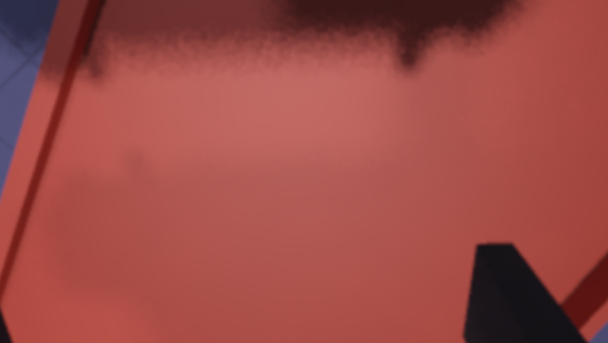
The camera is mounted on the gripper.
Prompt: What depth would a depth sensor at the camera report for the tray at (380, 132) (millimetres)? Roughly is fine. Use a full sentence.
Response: In camera coordinates, the tray at (380, 132) has a depth of 188 mm.

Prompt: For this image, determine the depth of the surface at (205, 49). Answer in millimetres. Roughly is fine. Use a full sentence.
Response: From where the picture was taken, the surface at (205, 49) is about 176 mm away.

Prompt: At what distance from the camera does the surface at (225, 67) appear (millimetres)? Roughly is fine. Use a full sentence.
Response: Relative to the camera, the surface at (225, 67) sits at a depth of 178 mm.

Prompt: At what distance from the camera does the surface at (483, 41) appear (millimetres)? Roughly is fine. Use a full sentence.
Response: Measured from the camera, the surface at (483, 41) is 177 mm away.

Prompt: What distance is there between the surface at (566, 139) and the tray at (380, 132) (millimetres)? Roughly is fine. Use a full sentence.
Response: The straight-line distance between the surface at (566, 139) and the tray at (380, 132) is 60 mm.

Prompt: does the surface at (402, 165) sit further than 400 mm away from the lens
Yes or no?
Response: no

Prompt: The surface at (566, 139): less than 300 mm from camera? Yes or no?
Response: yes

